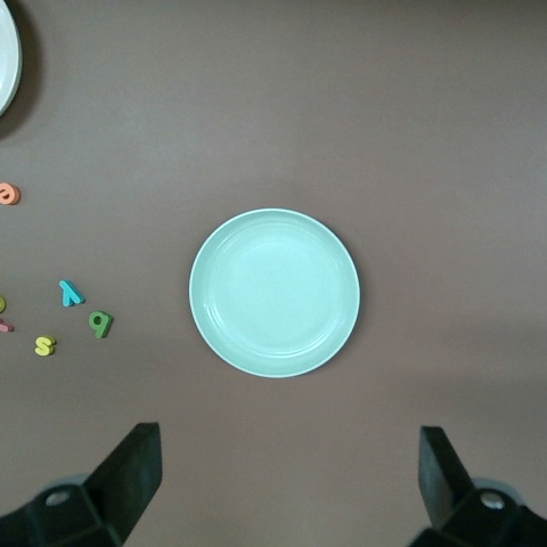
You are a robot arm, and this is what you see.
Lining my fingers up with the green plate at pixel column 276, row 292 takes a sideways move of 42 mm left.
The depth of the green plate is 530 mm.
